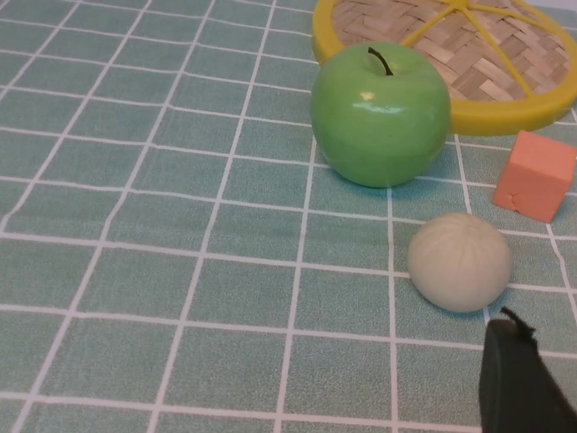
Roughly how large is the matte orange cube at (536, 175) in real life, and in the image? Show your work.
Physical size ≈ 4.7 cm
Edges: (522, 214), (550, 139)
Size in the image = √((550 - 522)² + (214 - 139)²) = 80 px
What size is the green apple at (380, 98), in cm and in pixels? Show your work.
Physical size ≈ 8.0 cm
Edges: (380, 42), (380, 186)
Size in the image = 186 - 42 = 144 px
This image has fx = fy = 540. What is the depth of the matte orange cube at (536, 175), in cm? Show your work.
Depth = focal length × physical size / size in the image = 540 × 4.7 / 80 = 31.7 cm
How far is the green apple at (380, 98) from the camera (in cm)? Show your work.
Depth = focal length × physical size / size in the image = 540 × 8.0 / 144 = 30.0 cm
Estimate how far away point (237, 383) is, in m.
0.229
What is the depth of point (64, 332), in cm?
23.3
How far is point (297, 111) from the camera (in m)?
0.366
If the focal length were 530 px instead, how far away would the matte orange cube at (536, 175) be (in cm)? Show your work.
Depth = focal length × physical size / size in the image = 530 × 4.7 / 80 = 31.1 cm
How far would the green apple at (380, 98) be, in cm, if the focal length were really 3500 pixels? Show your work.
Depth = focal length × physical size / size in the image = 3500 × 8.0 / 144 = 194.4 cm
